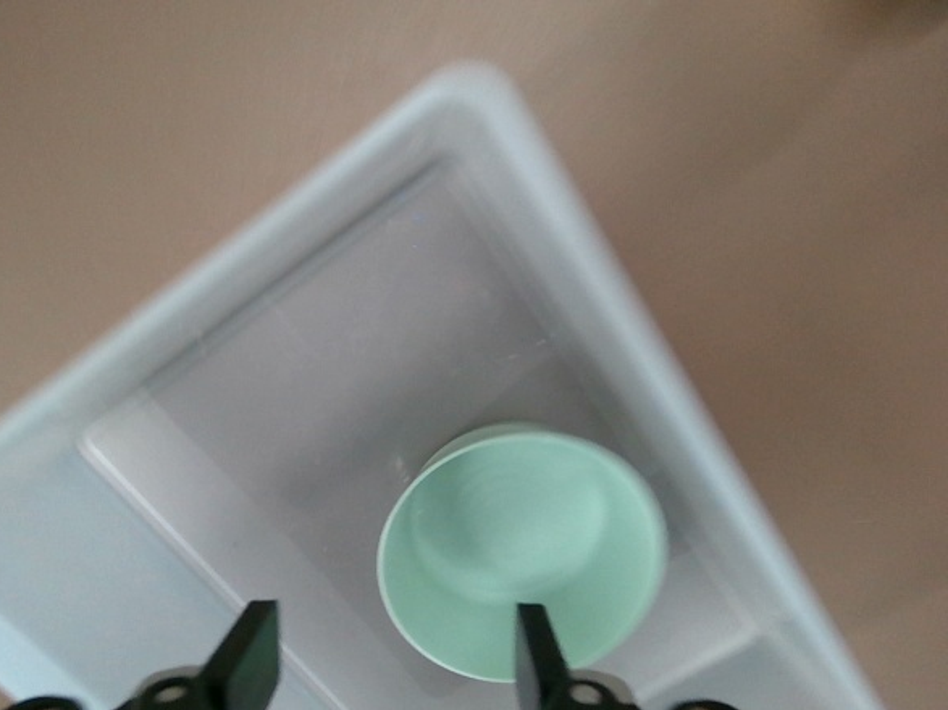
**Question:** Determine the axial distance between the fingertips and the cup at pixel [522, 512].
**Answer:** 14.8 centimetres

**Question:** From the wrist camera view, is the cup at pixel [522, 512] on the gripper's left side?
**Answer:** no

